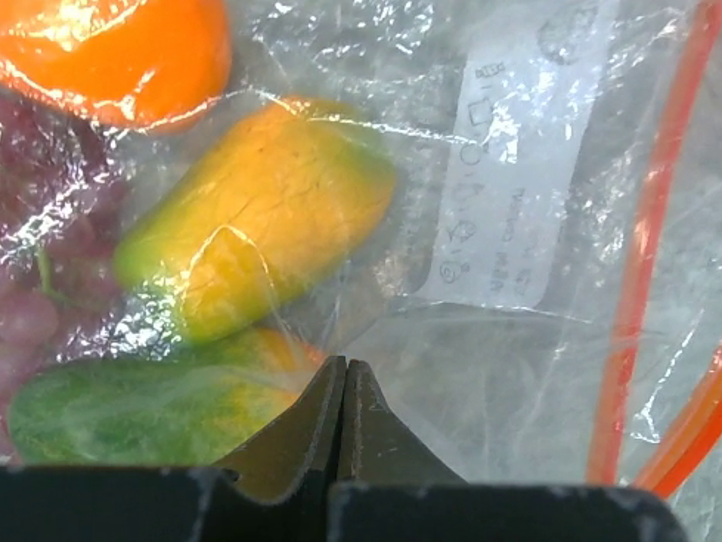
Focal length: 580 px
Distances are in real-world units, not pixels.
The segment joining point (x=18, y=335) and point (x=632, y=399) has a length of 30.4cm.
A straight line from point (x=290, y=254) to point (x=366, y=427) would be 10.8cm long.
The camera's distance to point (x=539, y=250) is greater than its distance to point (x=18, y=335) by 10.2cm.
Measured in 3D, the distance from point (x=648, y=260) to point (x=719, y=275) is 5.7cm.
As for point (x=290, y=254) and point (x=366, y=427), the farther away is point (x=290, y=254).
